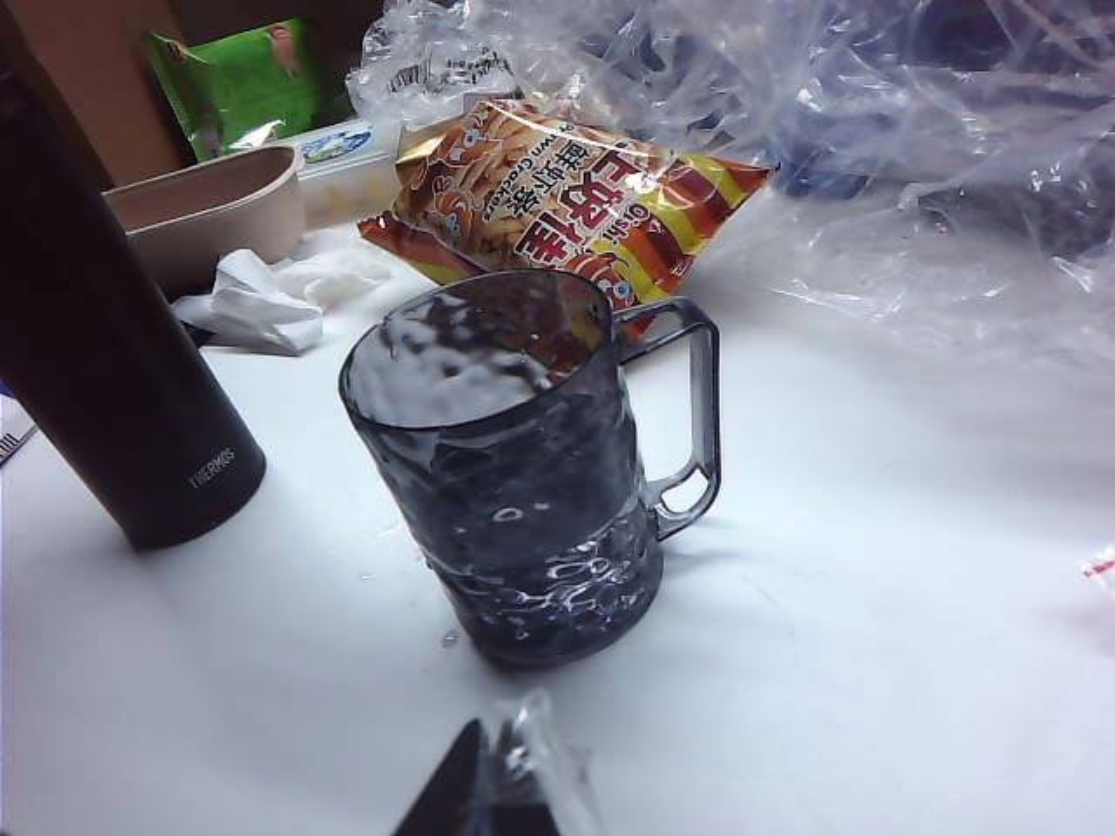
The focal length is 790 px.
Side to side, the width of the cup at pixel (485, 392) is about 9.9 cm.
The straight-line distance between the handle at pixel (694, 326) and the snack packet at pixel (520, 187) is 17.7 cm.
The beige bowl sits 48.5 cm from the camera.
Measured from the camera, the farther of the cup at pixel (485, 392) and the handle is the cup.
